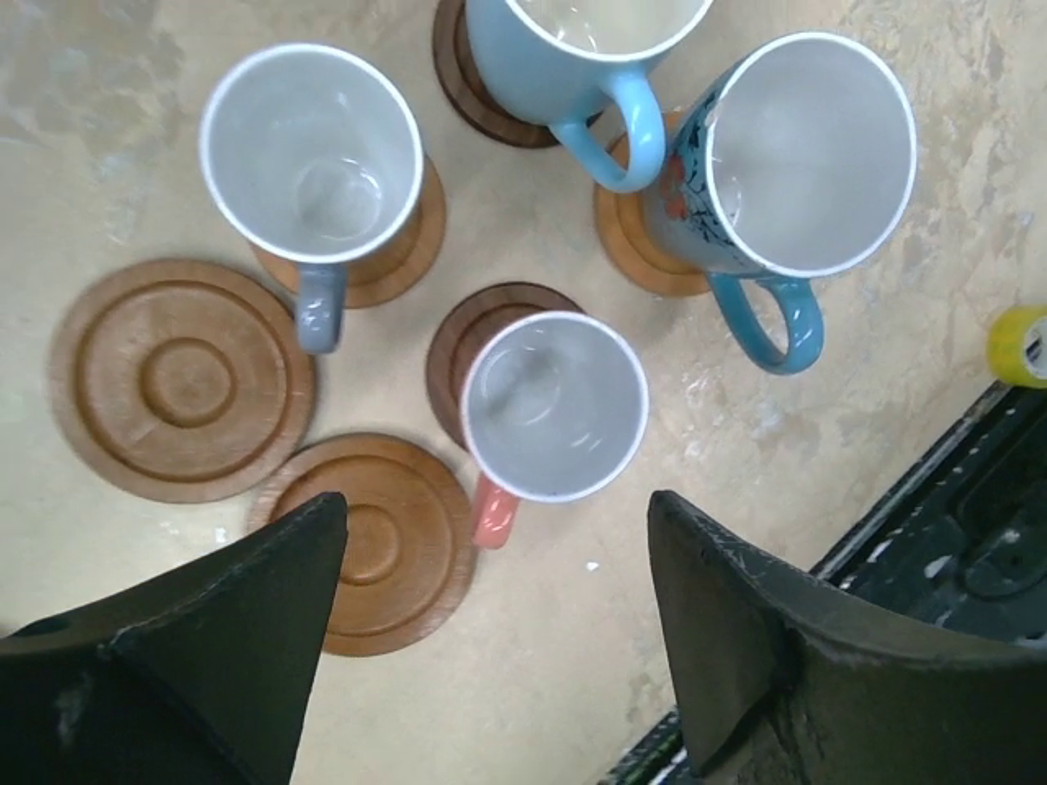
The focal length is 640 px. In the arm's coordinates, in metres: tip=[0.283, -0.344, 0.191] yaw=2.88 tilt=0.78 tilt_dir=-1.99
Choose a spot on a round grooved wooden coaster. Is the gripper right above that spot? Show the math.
Round grooved wooden coaster: at (496, 306)
Spot straight below the gripper: (471, 455)
Gap right in the image: about 0.019 m
Gap up in the image: about 0.060 m
Image right, in the arm's axes = (cos(yaw), sin(yaw)) = (cos(2.88), sin(2.88)) = (-0.966, 0.259)
Image up, in the arm's axes = (-sin(yaw), cos(yaw)) = (-0.259, -0.966)
Move = gap right * image right + gap up * image up = 0.019 * (-0.966, 0.259) + 0.060 * (-0.259, -0.966) = (-0.034, -0.053) m
Target = tip + move = (0.283, -0.344) + (-0.034, -0.053) = (0.249, -0.397) m
Length of the move = sqrt((-0.034)^2 + (-0.053)^2) = 0.063 m
Lined up (within 0.02 m)? 0.063 >= 0.02, so no
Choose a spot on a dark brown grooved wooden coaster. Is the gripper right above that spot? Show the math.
Dark brown grooved wooden coaster: at (184, 393)
Spot straight below the gripper: (471, 455)
Gap right in the image: about -0.123 m
Gap up in the image: about 0.018 m
Image right, in the arm's axes = (cos(yaw), sin(yaw)) = (cos(2.88), sin(2.88)) = (-0.966, 0.259)
Image up, in the arm's axes = (-sin(yaw), cos(yaw)) = (-0.259, -0.966)
Move = gap right * image right + gap up * image up = -0.123 * (-0.966, 0.259) + 0.018 * (-0.259, -0.966) = (0.114, -0.049) m
Target = tip + move = (0.283, -0.344) + (0.114, -0.049) = (0.397, -0.393) m
Length of the move = sqrt(0.114^2 + (-0.049)^2) = 0.124 m
Lined up (within 0.02 m)? 0.124 >= 0.02, so no
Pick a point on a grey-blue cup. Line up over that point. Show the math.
Grey-blue cup: at (311, 139)
Spot straight below the gripper: (471, 455)
Gap right in the image: about -0.061 m
Gap up in the image: about 0.123 m
Image right, in the arm's axes = (cos(yaw), sin(yaw)) = (cos(2.88), sin(2.88)) = (-0.966, 0.259)
Image up, in the arm's axes = (-sin(yaw), cos(yaw)) = (-0.259, -0.966)
Move = gap right * image right + gap up * image up = -0.061 * (-0.966, 0.259) + 0.123 * (-0.259, -0.966) = (0.027, -0.135) m
Target = tip + move = (0.283, -0.344) + (0.027, -0.135) = (0.310, -0.479) m
Length of the move = sqrt(0.027^2 + (-0.135)^2) = 0.138 m
Lined up already (within 0.02 m)? 0.138 >= 0.02, so no
